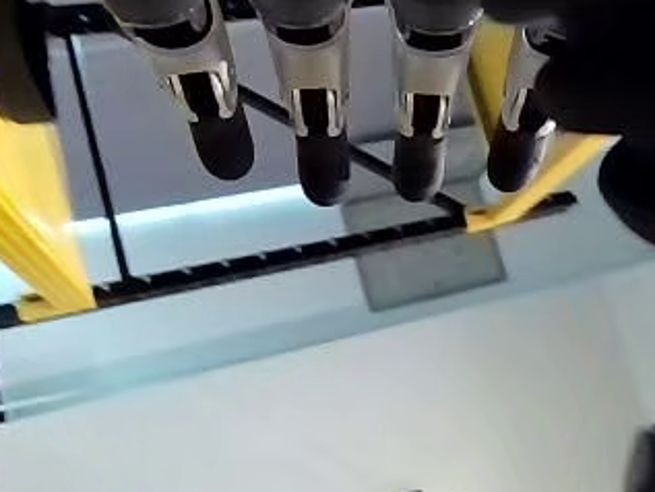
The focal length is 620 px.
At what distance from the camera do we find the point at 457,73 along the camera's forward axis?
0.150m

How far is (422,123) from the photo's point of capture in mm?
173

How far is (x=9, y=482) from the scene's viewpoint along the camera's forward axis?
213.9 centimetres

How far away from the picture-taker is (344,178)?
0.658ft

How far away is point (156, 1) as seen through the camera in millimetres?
101

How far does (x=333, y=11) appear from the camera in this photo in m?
0.109

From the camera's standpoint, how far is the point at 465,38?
0.128 meters

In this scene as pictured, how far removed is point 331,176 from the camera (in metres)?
0.196

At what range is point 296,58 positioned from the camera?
14.0cm
